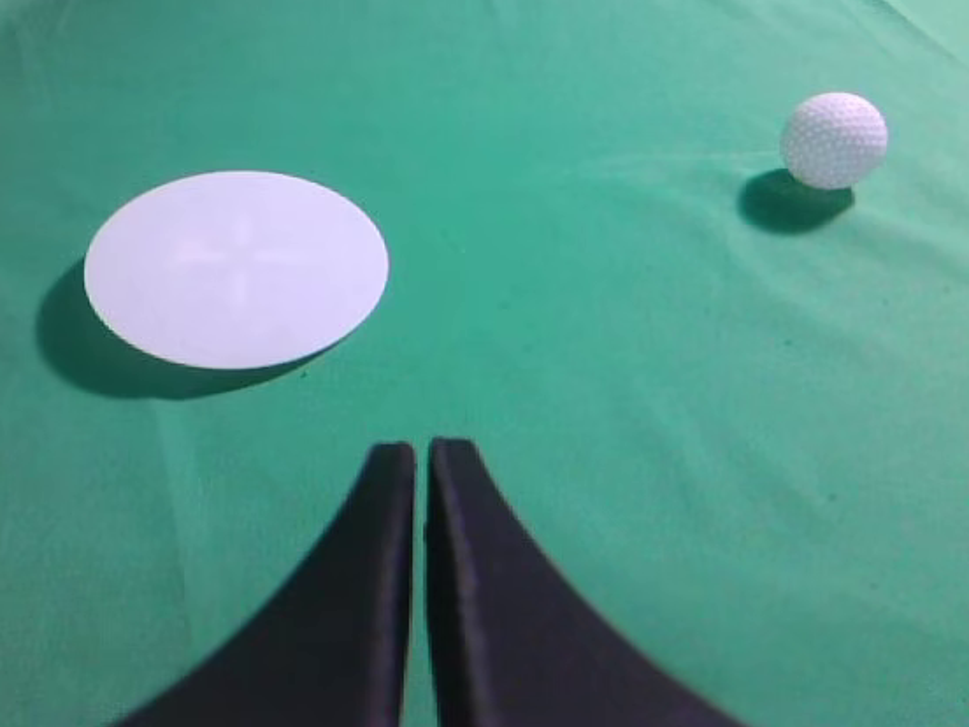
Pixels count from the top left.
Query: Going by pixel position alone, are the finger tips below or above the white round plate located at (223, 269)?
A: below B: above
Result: A: below
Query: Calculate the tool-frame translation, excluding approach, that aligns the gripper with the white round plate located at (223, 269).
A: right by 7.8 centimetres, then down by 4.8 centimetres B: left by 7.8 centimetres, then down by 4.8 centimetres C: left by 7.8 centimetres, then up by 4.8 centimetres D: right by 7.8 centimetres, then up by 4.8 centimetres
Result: B: left by 7.8 centimetres, then down by 4.8 centimetres
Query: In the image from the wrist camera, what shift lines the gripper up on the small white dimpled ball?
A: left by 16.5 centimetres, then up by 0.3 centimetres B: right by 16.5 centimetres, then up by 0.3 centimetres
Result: B: right by 16.5 centimetres, then up by 0.3 centimetres
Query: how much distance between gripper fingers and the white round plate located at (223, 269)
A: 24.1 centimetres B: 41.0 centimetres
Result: A: 24.1 centimetres
